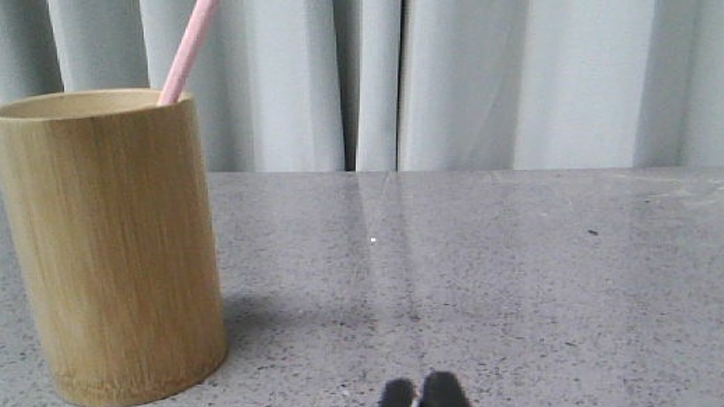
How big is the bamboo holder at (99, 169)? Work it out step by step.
Physical size ≈ 14.8 cm
Edge pixels: (86, 93), (135, 404)
Size in the image = √((135 - 86)² + (404 - 93)²) = 315 px
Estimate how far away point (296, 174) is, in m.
0.68
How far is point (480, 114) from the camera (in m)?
0.69
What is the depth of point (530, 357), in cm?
33.9
